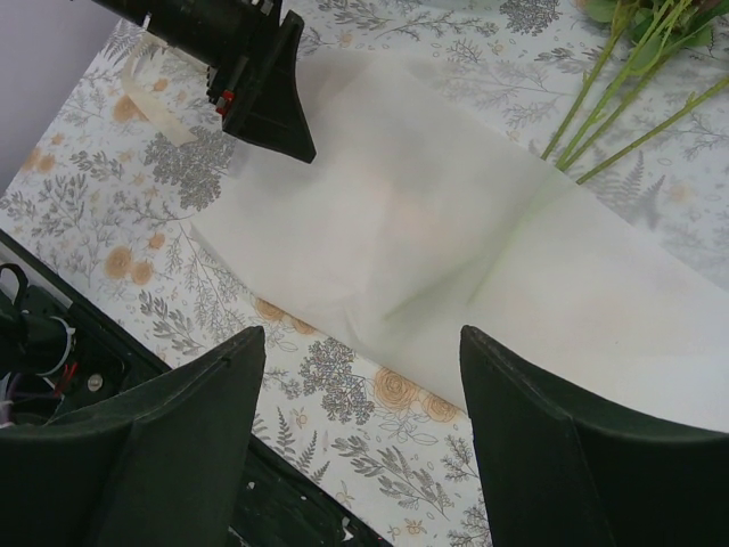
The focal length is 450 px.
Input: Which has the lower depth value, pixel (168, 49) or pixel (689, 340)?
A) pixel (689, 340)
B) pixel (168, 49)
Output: A)
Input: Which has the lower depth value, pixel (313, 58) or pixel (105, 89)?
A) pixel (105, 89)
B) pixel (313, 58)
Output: B)
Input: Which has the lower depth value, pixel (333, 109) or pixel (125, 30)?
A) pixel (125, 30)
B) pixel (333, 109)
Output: B)
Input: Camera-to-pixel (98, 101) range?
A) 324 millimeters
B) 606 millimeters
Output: B)
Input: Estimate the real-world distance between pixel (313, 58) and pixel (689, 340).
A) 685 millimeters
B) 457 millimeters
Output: B)
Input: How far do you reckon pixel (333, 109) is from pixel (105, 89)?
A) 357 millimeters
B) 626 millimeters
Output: A)
